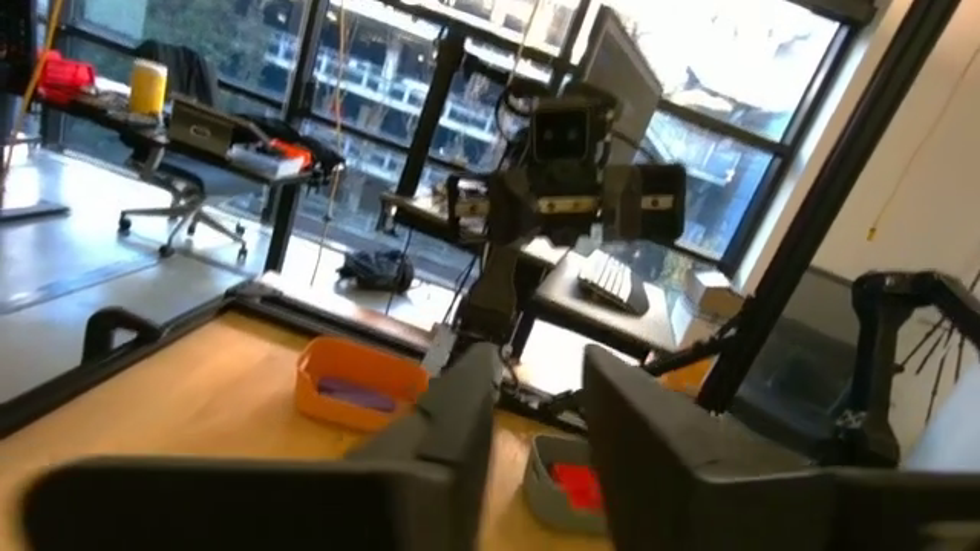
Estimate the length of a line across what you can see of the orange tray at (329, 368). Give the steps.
Real span ≈ 11.5 cm
Opposite edges: (345, 428), (370, 345)
Apparent span = √((370 - 345)² + (428 - 345)²) = 87 px
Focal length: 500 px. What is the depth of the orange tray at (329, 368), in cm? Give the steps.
Depth = focal length × real span / apparent span = 500 × 11.5 / 87 = 66.1 cm
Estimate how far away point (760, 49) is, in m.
3.178
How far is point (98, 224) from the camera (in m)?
2.832
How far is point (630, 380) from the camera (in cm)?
8.4
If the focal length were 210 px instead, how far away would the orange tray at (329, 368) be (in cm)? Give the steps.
Depth = focal length × real span / apparent span = 210 × 11.5 / 87 = 27.8 cm
